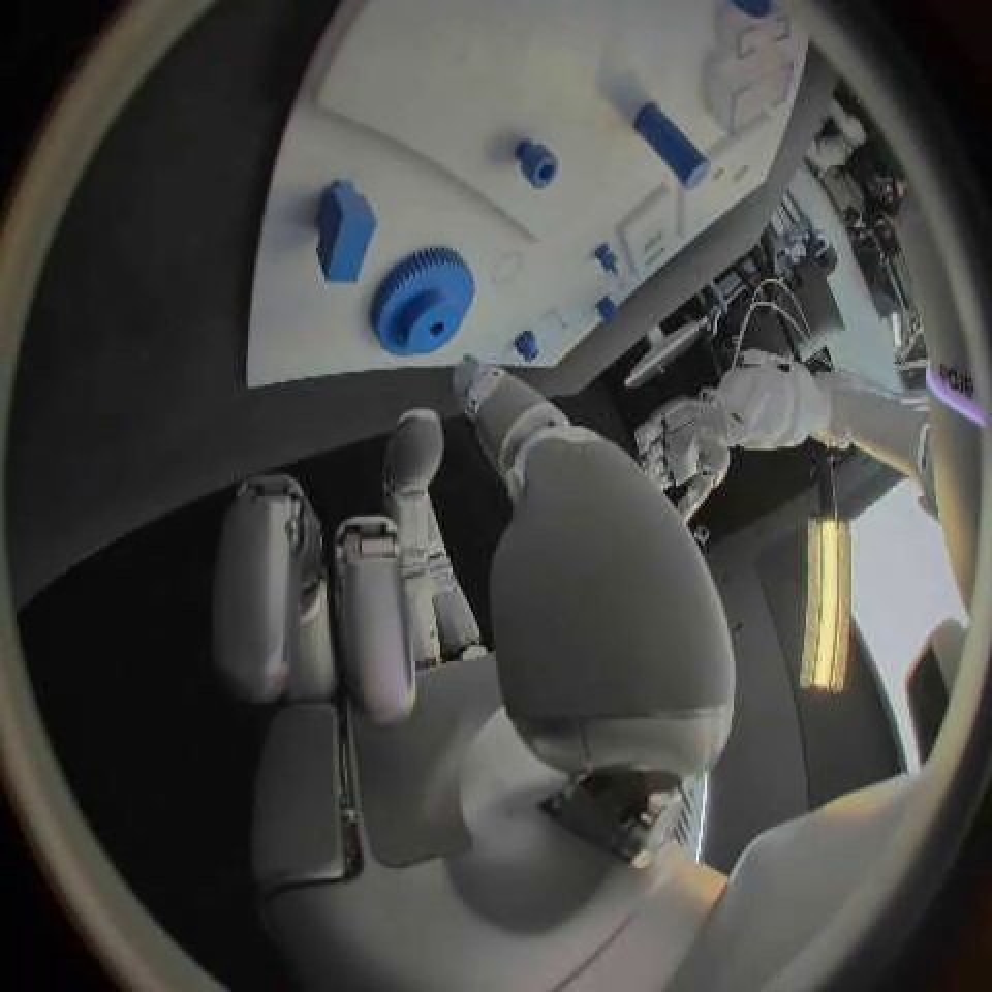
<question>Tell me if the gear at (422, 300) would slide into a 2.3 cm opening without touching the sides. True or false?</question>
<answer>false</answer>
